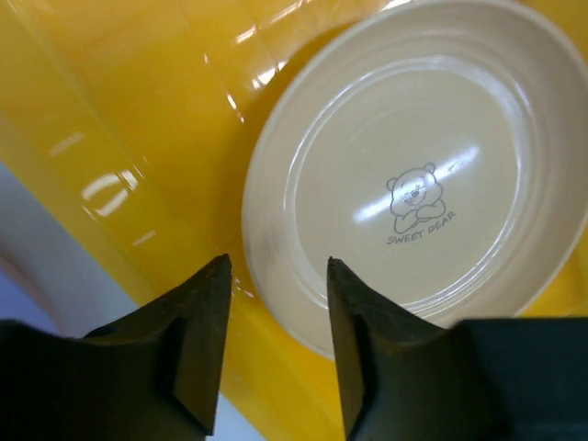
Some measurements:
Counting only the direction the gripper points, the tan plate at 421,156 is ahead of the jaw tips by 68 mm.
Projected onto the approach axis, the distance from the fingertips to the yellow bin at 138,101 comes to 70 mm.
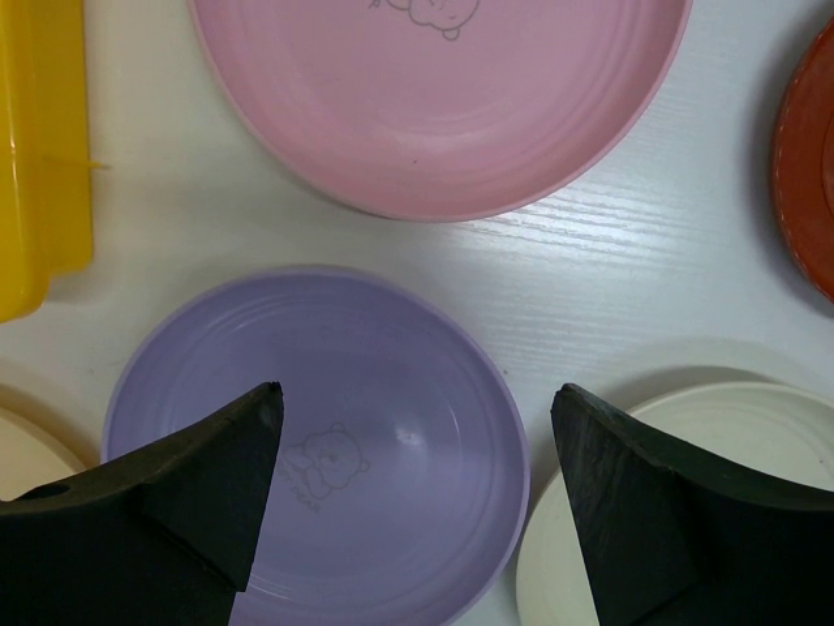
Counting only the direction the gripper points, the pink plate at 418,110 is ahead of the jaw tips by 138 mm.
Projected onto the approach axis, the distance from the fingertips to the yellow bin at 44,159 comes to 92 mm.
